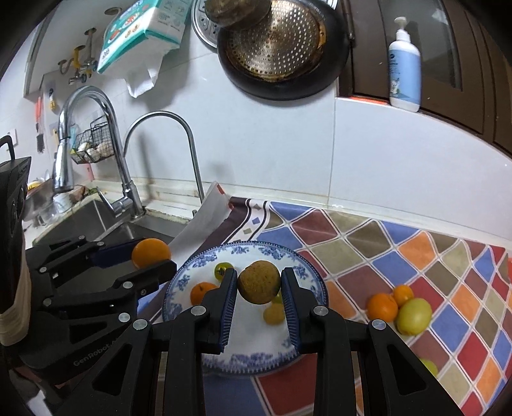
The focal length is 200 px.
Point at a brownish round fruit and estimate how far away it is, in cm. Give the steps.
Pixel: (258, 282)
Edges: (243, 298), (276, 268)
Apparent size = sqrt((276 - 243)^2 + (298 - 268)^2) = 45 px
Physical size: about 2.7 cm
Depth = focal length * physical size / apparent size = 200 * 2.7 / 45 = 12.0 cm
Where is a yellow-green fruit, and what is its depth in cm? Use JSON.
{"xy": [415, 315], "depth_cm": 15.6}
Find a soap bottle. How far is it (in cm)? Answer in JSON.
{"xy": [400, 87], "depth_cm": 20.6}
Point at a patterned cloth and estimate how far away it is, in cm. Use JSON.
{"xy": [361, 257], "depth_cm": 29.9}
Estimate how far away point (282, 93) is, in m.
0.273
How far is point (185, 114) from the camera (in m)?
0.376
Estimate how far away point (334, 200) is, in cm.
35.8
